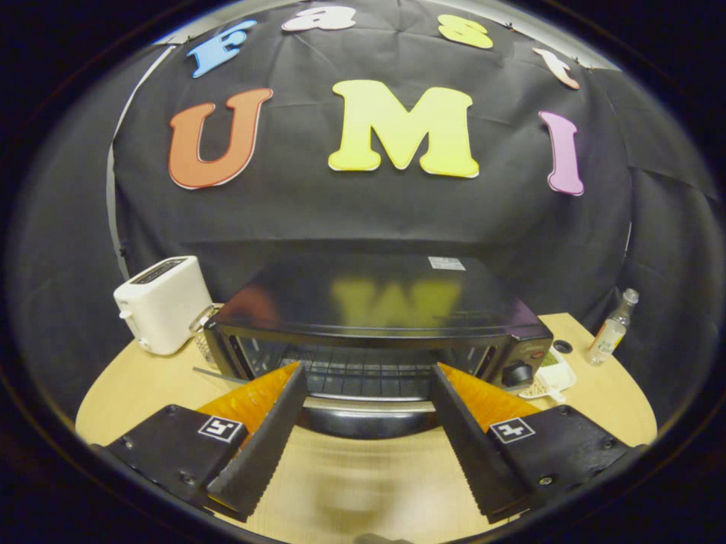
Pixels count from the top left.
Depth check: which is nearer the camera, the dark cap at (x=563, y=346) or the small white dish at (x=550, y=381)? The small white dish.
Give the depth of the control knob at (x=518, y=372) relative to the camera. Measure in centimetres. 18.6 centimetres.
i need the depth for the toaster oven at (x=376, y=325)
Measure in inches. 7.8 inches.
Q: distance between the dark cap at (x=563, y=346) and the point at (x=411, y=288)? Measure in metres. 0.444 metres.
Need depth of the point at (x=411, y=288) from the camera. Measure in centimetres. 26.8 centimetres.
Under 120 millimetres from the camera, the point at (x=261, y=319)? Nope.
